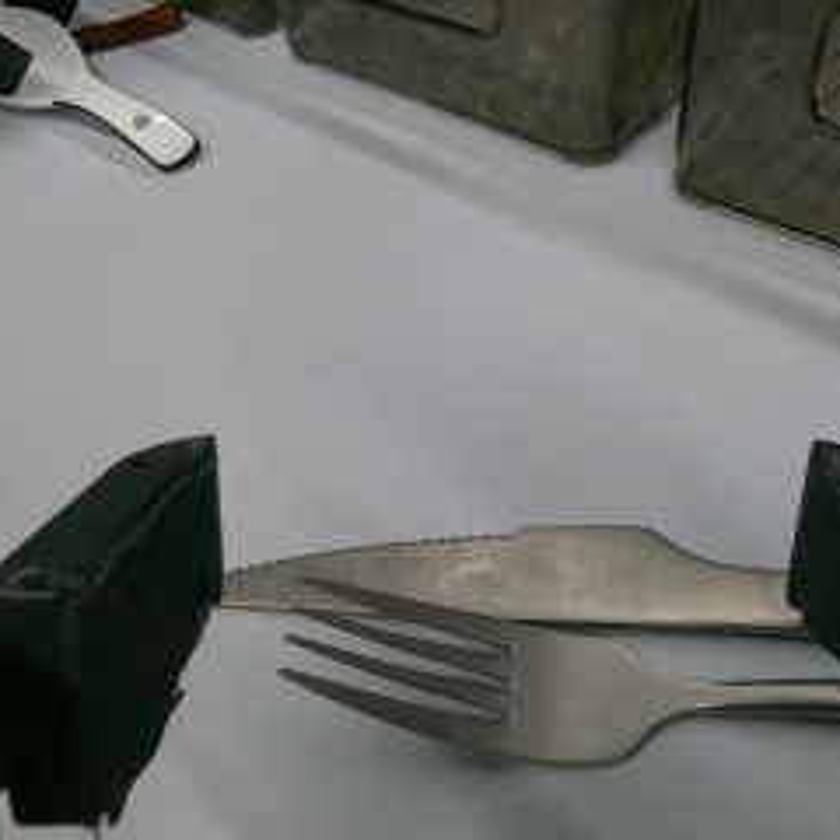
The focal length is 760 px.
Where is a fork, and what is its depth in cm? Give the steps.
Location: (575, 701)
Edge pixels: (566, 761), (591, 633)
Apparent size = √((591 - 566)² + (761 - 633)²) = 130 px
Real size ≈ 2.2 cm
Distance from the camera = focal length × real size / apparent size = 760 × 2.2 / 130 = 12.9 cm
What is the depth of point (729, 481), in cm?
15.2
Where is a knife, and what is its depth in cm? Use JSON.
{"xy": [558, 572], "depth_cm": 14.4}
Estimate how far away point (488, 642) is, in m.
0.137
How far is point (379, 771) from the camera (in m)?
0.127
